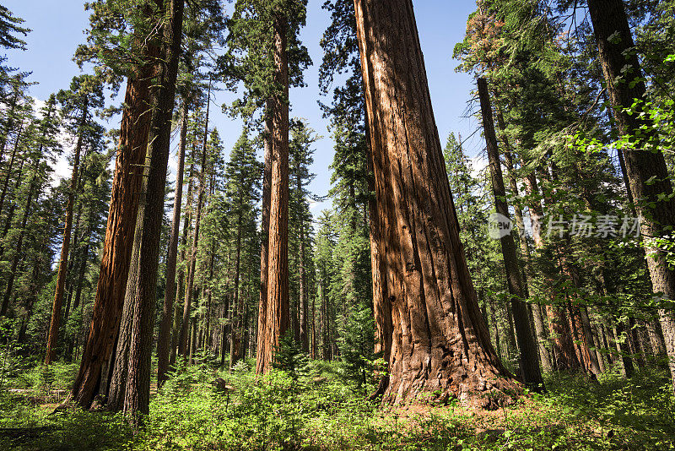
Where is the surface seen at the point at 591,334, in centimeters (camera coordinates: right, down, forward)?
(1061, 457, 1252)

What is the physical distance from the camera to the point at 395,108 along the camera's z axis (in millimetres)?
4582

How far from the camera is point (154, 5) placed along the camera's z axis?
5.44m

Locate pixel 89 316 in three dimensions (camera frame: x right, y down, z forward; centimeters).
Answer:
(-3052, 1118, 3684)

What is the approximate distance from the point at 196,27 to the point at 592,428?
10083 millimetres

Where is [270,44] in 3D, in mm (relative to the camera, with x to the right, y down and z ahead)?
(-2449, -6607, 10914)

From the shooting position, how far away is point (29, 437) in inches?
166

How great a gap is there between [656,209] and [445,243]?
10.1 ft

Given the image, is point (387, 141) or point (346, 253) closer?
point (387, 141)

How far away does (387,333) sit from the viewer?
430 centimetres

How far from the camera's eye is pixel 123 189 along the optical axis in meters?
7.86

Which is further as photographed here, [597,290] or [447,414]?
[597,290]

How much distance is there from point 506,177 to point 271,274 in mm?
10666

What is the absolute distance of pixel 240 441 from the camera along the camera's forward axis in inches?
140

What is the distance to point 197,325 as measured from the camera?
101 ft

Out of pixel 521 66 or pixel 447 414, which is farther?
pixel 521 66

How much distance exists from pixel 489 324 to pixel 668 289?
106ft

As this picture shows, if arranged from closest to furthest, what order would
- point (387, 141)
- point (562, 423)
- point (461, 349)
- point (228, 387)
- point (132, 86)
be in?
point (562, 423) → point (461, 349) → point (387, 141) → point (132, 86) → point (228, 387)

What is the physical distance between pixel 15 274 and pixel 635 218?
3337 cm

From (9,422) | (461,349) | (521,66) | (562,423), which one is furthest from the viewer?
(521,66)

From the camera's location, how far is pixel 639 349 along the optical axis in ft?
54.3

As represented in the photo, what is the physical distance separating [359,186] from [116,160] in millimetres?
9480

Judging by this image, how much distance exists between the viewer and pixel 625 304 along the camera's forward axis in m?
2.90
